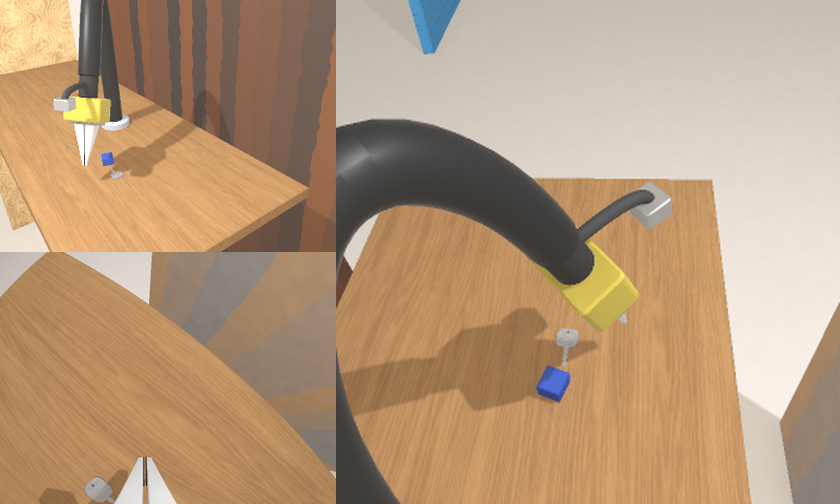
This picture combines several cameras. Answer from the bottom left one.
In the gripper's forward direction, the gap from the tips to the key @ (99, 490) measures 2.9 centimeters.
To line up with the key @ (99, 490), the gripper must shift left.
